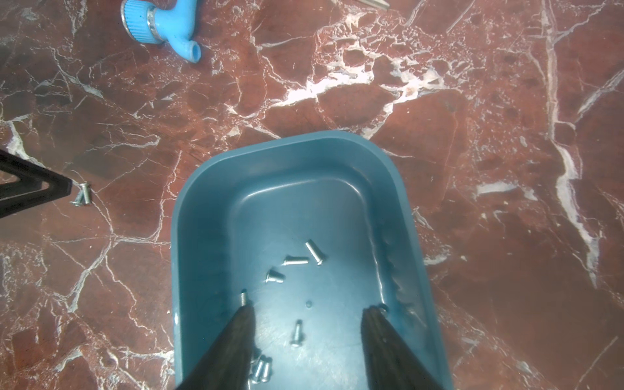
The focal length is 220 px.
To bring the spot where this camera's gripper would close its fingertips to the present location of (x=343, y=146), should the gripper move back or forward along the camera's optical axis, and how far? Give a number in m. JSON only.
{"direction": "forward", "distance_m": 0.069}

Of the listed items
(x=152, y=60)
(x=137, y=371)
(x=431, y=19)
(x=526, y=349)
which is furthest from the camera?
(x=152, y=60)

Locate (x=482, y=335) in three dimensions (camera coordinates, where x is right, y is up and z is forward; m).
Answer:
(0.146, -0.112, 0.183)

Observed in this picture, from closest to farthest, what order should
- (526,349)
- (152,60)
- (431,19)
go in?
(526,349), (431,19), (152,60)

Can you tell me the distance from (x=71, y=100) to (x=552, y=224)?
20.82 inches

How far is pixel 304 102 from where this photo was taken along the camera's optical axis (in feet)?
0.77

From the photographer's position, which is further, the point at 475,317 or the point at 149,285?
the point at 149,285

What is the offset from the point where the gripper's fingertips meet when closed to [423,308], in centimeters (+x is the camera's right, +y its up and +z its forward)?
(7.3, -1.8, 4.3)

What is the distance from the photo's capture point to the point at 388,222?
0.602ft

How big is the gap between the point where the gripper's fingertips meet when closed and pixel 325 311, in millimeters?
113

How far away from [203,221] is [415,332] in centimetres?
18.0

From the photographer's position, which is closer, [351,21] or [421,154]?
[421,154]

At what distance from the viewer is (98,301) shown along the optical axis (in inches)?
8.83

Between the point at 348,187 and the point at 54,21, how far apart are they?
0.44m

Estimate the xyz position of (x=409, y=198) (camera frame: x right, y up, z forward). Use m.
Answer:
(0.097, -0.005, 0.207)

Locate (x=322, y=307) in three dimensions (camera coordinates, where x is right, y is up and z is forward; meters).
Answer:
(0.014, -0.096, 0.196)

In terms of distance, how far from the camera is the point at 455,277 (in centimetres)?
19.2

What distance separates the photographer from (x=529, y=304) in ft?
0.60

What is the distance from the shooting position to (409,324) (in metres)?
0.17

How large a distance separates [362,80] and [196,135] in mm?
189

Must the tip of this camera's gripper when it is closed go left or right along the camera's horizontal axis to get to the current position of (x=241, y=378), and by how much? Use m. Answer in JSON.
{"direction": "left", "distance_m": 0.025}

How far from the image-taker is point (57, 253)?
0.24m

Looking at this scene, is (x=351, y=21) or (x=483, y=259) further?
(x=351, y=21)

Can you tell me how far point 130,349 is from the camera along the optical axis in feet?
0.70

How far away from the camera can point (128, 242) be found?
0.758ft

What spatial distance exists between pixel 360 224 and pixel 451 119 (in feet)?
0.43

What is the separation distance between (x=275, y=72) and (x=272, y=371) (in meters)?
0.28
